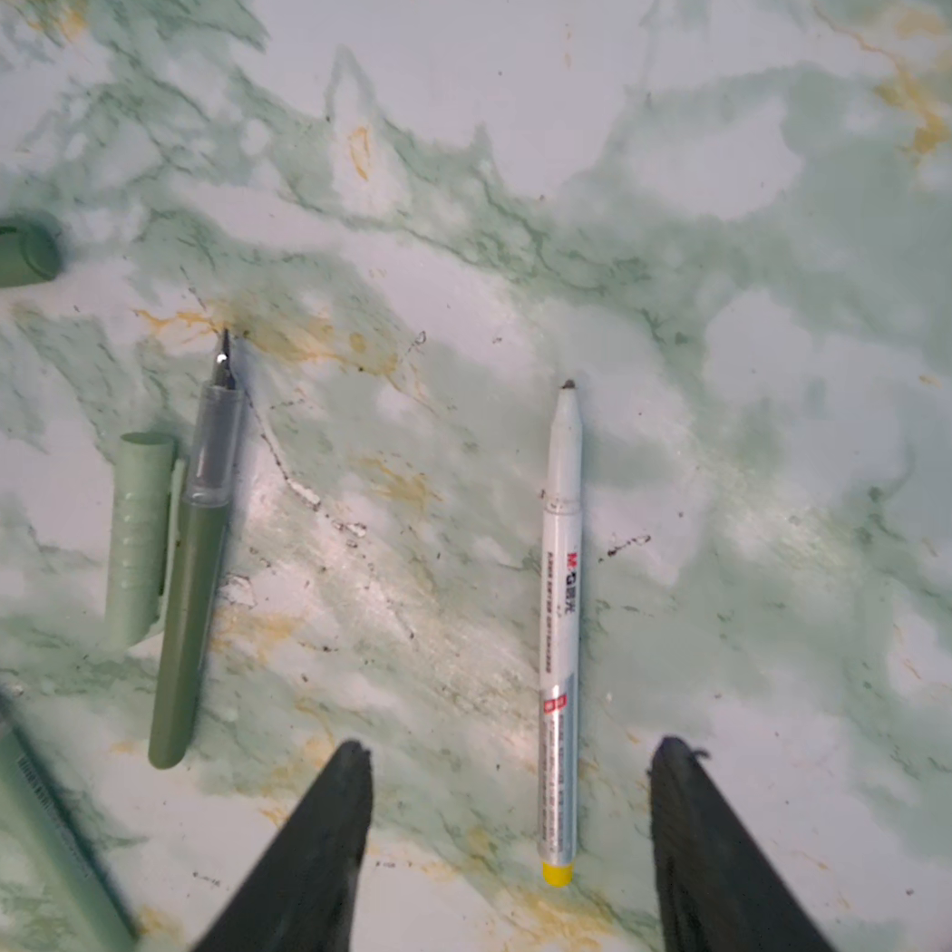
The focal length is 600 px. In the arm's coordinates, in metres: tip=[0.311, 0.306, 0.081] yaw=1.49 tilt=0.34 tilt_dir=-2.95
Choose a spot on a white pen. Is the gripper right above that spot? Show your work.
White pen: pixel (563, 519)
Going straight down, the gripper lands at: (525, 585)
Offset right in the image ~ 0.009 m
Offset up in the image ~ 0.020 m
Image right, in the arm's axes = (cos(yaw), sin(yaw)) = (cos(1.49), sin(1.49)) = (0.081, 0.997)
Image up, in the arm's axes = (-sin(yaw), cos(yaw)) = (-0.997, 0.081)
Move = offset right * image right + offset up * image up = 0.009 * (0.081, 0.997) + 0.020 * (-0.997, 0.081) = (-0.019, 0.011) m
New position = tip + move = (0.311, 0.306) + (-0.019, 0.011) = (0.292, 0.317) m
Length of the move = sqrt((-0.019)**2 + 0.011**2) = 0.022 m
Lined up (within 0.02 m)? 0.022 >= 0.02, so no
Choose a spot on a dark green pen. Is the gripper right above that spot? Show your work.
Dark green pen: pixel (207, 500)
Going straight down, the gripper lands at: (525, 585)
Offset right in the image ~ -0.087 m
Offset up in the image ~ 0.021 m
Image right, in the arm's axes = (cos(yaw), sin(yaw)) = (cos(1.49), sin(1.49)) = (0.081, 0.997)
Image up, in the arm's axes = (-sin(yaw), cos(yaw)) = (-0.997, 0.081)
Move = offset right * image right + offset up * image up = -0.087 * (0.081, 0.997) + 0.021 * (-0.997, 0.081) = (-0.028, -0.085) m
New position = tip + move = (0.311, 0.306) + (-0.028, -0.085) = (0.283, 0.221) m
Length of the move = sqrt((-0.028)**2 + (-0.085)**2) = 0.089 m
Lined up (within 0.02 m)? 0.089 >= 0.02, so no
